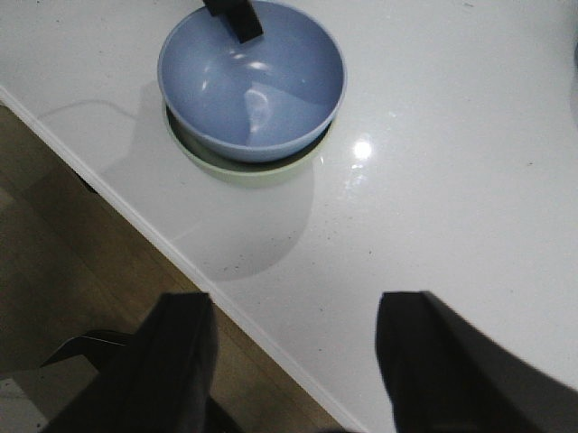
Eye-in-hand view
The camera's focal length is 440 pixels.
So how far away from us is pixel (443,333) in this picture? Maybe 4 in.
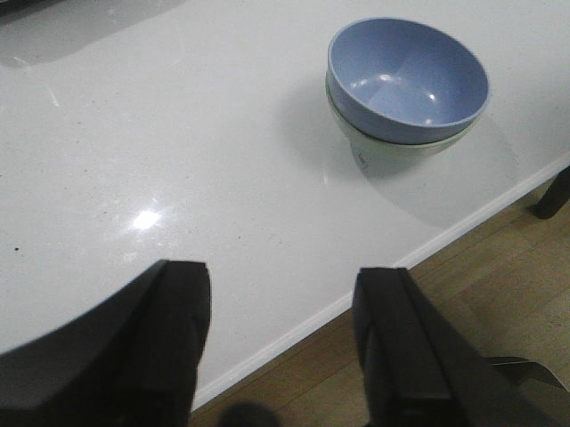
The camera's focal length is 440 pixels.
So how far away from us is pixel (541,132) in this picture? Maybe 16 in.
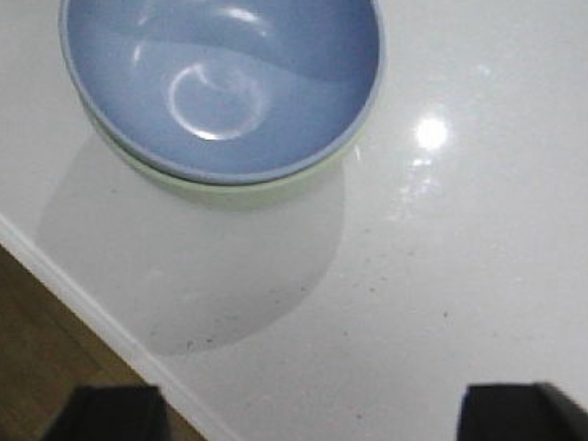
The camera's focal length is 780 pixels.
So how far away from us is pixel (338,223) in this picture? Maybe 14 in.
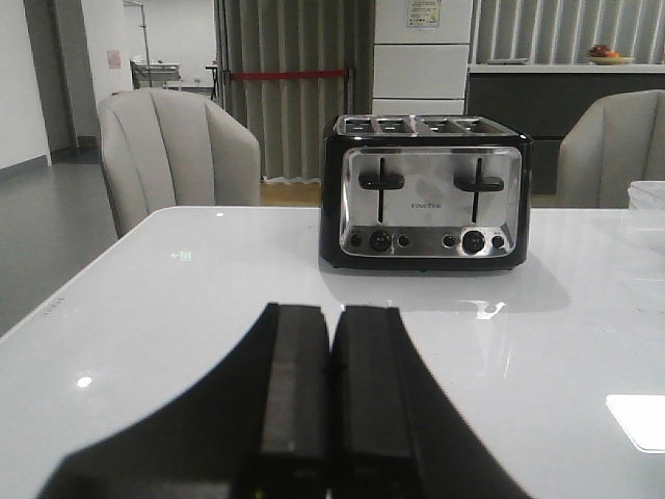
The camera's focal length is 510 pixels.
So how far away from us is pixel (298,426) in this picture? Maybe 3 in.
